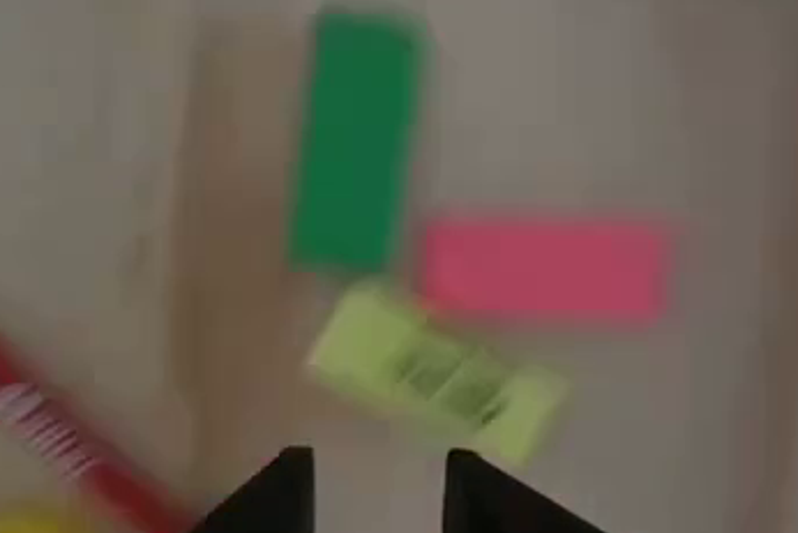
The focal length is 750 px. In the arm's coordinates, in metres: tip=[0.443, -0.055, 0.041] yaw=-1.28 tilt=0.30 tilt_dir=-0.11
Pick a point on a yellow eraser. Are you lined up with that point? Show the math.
Yellow eraser: at (425, 377)
Going straight down, the gripper lands at: (342, 438)
Error right in the picture ≈ 0.016 m
Error up in the picture ≈ 0.013 m
Picture right, in the arm's axes = (cos(yaw), sin(yaw)) = (cos(-1.28), sin(-1.28)) = (0.287, -0.958)
Picture up, in the arm's axes = (-sin(yaw), cos(yaw)) = (0.958, 0.287)
Move = error right × picture right + error up × picture up = 0.016 × (0.287, -0.958) + 0.013 × (0.958, 0.287) = (0.017, -0.012) m
New position = tip + move = (0.443, -0.055) + (0.017, -0.012) = (0.460, -0.067) m
Length of the move = √(0.017² + (-0.012)²) = 0.021 m
Lined up (within 0.02 m)? 0.021 ≥ 0.02, so no
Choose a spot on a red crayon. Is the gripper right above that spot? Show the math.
Red crayon: at (5, 386)
Going straight down, the gripper lands at: (342, 438)
Error right in the picture ≈ -0.065 m
Error up in the picture ≈ 0.012 m
Picture right, in the arm's axes = (cos(yaw), sin(yaw)) = (cos(-1.28), sin(-1.28)) = (0.287, -0.958)
Picture up, in the arm's axes = (-sin(yaw), cos(yaw)) = (0.958, 0.287)
Move = error right × picture right + error up × picture up = -0.065 × (0.287, -0.958) + 0.012 × (0.958, 0.287) = (-0.007, 0.066) m
New position = tip + move = (0.443, -0.055) + (-0.007, 0.066) = (0.436, 0.011) m
Length of the move = √((-0.007)² + 0.066²) = 0.066 m
Lined up (within 0.02 m)? 0.066 ≥ 0.02, so no
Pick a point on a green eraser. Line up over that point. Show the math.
Green eraser: at (370, 44)
Going straight down, the gripper lands at: (342, 438)
Error right in the picture ≈ 0.003 m
Error up in the picture ≈ 0.077 m
Picture right, in the arm's axes = (cos(yaw), sin(yaw)) = (cos(-1.28), sin(-1.28)) = (0.287, -0.958)
Picture up, in the arm's axes = (-sin(yaw), cos(yaw)) = (0.958, 0.287)
Move = error right × picture right + error up × picture up = 0.003 × (0.287, -0.958) + 0.077 × (0.958, 0.287) = (0.075, 0.019) m
New position = tip + move = (0.443, -0.055) + (0.075, 0.019) = (0.518, -0.036) m
Length of the move = √(0.075² + 0.019²) = 0.077 m
Lined up before the move (within 0.02 m)? 0.077 ≥ 0.02, so no
